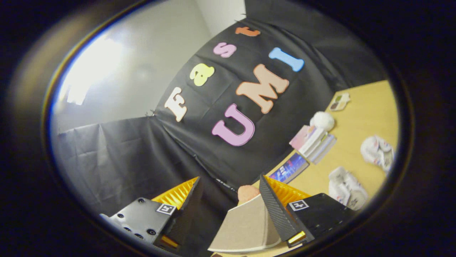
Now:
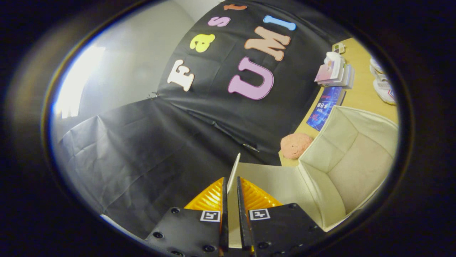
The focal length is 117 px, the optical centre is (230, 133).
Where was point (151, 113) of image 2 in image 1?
[145, 134]
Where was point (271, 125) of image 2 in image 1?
[242, 169]
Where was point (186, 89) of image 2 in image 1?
[178, 119]
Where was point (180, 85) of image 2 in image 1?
[174, 113]
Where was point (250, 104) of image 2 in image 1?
[229, 148]
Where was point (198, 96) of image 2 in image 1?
[186, 129]
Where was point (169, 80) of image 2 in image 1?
[165, 105]
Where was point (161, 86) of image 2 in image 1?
[159, 107]
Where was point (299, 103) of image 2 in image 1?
[272, 155]
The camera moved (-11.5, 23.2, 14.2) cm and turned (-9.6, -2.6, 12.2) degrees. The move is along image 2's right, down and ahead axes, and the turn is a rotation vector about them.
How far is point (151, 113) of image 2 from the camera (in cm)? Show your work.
Match in image 1: (145, 134)
Lens distortion: too large to triangulate
Depth by eye ≈ 86.8 cm
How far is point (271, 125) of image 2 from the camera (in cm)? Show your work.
Match in image 1: (242, 169)
Lens distortion: too large to triangulate
Depth by eye ≈ 87.6 cm
